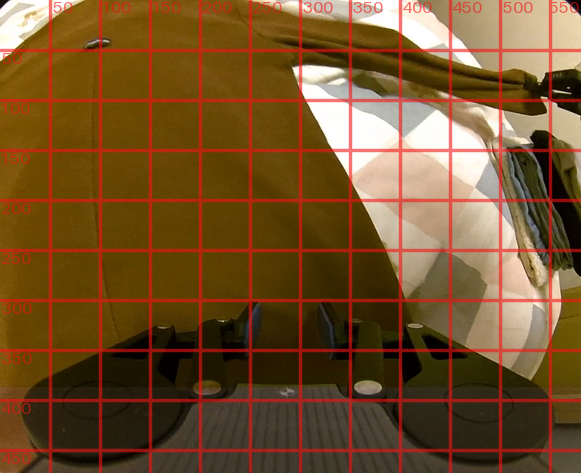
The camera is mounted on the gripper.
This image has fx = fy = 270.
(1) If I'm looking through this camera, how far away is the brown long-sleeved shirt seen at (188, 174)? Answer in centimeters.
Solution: 18.7
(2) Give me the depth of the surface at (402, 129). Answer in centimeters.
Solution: 29.9
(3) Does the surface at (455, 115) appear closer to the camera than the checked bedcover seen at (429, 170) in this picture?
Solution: no
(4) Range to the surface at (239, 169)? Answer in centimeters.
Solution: 20.2
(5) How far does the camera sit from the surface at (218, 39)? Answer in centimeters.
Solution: 23.5
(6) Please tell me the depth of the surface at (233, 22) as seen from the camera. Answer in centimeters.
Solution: 25.0
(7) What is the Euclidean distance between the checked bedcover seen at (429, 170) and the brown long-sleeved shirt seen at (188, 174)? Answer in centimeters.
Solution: 27.0
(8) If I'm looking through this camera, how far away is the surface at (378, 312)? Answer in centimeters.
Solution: 20.4
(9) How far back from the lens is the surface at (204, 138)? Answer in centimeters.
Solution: 19.9
